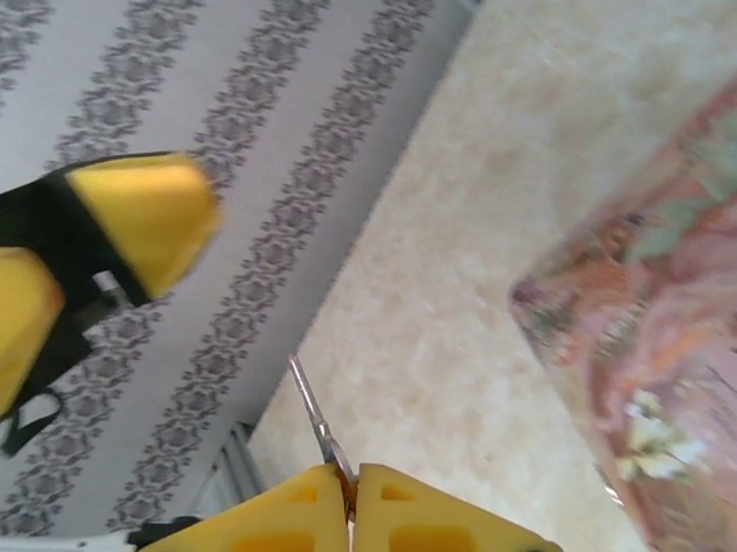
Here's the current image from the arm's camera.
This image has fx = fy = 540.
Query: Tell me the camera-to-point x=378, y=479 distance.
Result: about 8.3 centimetres
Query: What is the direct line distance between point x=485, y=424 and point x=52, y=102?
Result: about 59.4 centimetres
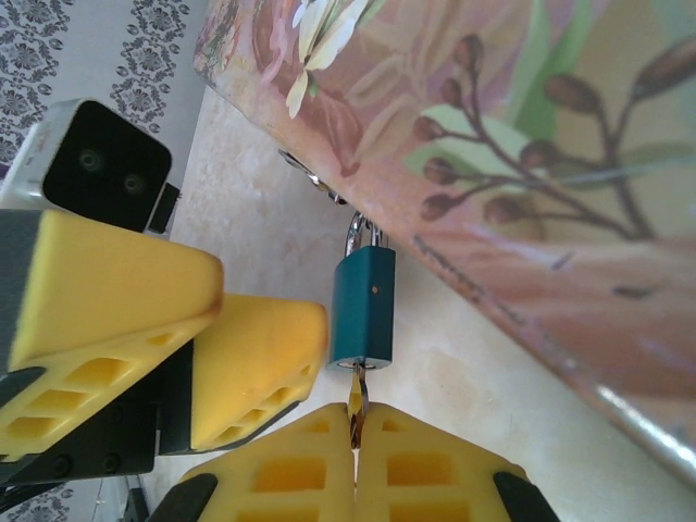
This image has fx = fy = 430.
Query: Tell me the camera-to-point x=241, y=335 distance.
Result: about 14.3 centimetres
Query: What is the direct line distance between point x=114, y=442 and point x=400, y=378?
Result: about 10.0 centimetres
